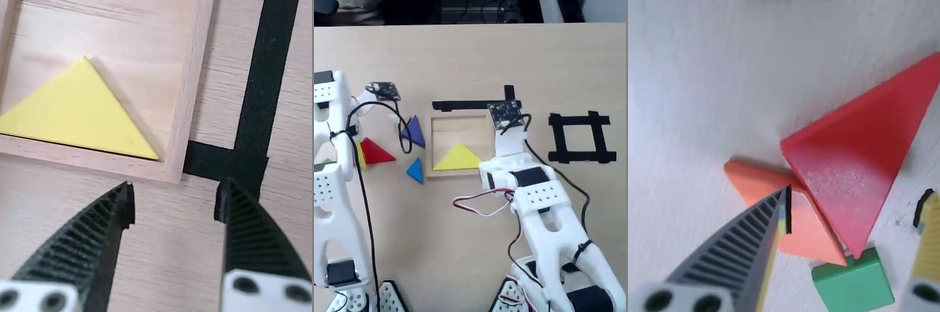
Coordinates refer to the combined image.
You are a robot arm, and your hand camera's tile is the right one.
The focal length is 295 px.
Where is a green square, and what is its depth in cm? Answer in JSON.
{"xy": [854, 285], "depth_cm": 15.1}
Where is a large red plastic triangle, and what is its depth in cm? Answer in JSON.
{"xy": [863, 162], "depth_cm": 12.0}
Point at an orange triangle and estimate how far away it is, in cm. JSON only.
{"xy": [805, 223], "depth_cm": 13.4}
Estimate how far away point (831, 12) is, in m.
0.096
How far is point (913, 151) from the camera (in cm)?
12.4
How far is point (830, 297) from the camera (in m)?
0.154
